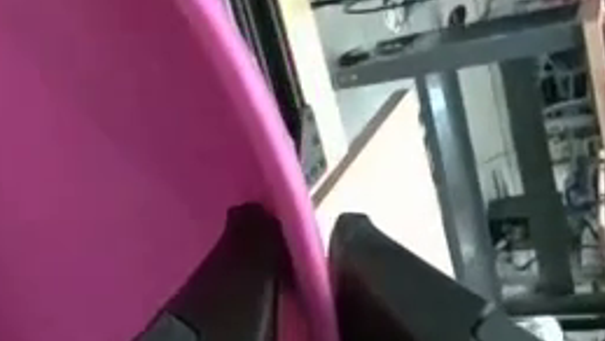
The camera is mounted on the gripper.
**Is pixel (43, 246) farther from the camera than pixel (603, 10)? Answer yes or no.**
No.

**Between pixel (603, 10) and pixel (251, 3), how far is it?**
~189 cm

**I want the depth gap: how far behind pixel (66, 134) is pixel (568, 274)?**
It's 312 cm farther away.

**How far does pixel (482, 127) lie from the point of view of this shot?**
Its depth is about 328 cm.

